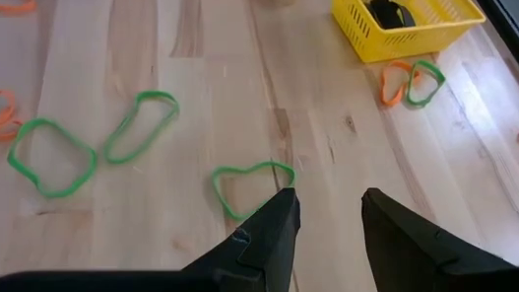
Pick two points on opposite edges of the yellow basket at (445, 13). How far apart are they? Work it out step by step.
True size ≈ 16.7 cm
Edge pixels: (336, 18), (485, 18)
Size in the image = 485 - 336 = 149 px
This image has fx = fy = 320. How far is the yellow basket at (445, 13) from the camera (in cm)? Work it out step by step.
Distance = focal length · true size / size in the image = 320 · 16.7 / 149 = 35.9 cm
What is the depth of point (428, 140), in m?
0.33
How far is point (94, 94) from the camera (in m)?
0.27
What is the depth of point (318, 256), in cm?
24.4
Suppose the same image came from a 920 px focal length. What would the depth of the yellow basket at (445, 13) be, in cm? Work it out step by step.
Distance = focal length · true size / size in the image = 920 · 16.7 / 149 = 103.1 cm
